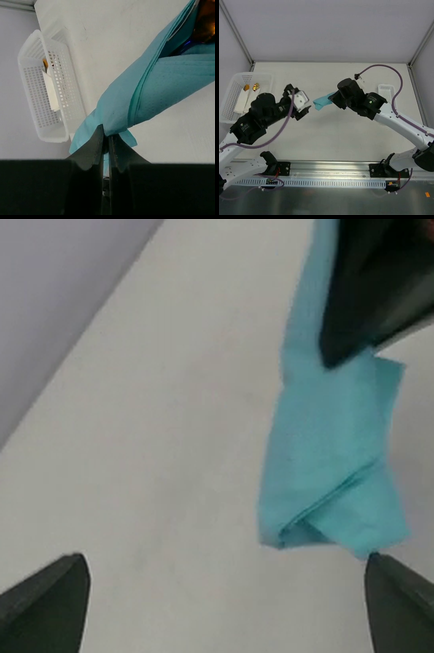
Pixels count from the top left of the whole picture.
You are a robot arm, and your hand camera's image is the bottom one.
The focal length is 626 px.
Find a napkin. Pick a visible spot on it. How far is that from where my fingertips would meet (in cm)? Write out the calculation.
Where the fingertips would meet: pixel (223, 566), depth: about 14.9 cm
Napkin: pixel (329, 447), depth: about 23.1 cm
Ahead = object depth - fingertip depth = 23.1 - 14.9 = 8.2 cm
Right of the fingertips: about 3.8 cm
Down from the fingertips: about -3.5 cm
Straight-line distance = sqrt(ahead^2 + right^2 + down^2) = sqrt(8.2^2 + 3.8^2 + (-3.5)^2) = 9.7 cm
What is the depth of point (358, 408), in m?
0.23
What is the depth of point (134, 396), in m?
0.65
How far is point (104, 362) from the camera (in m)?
0.69
